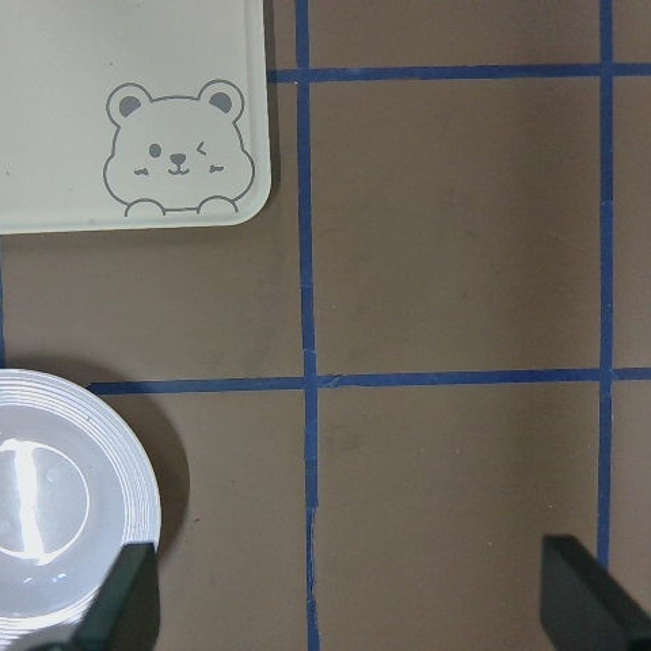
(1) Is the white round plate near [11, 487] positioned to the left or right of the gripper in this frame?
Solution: left
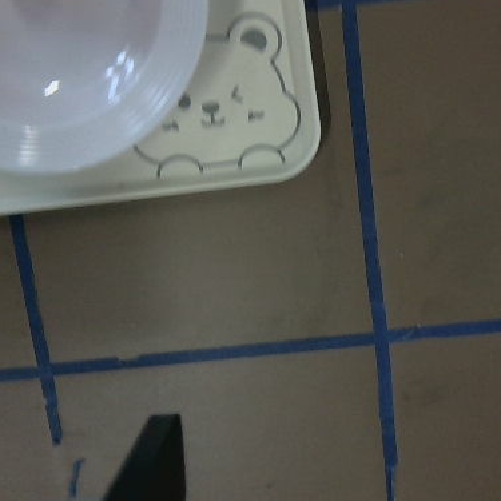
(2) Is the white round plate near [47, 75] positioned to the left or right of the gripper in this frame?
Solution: left
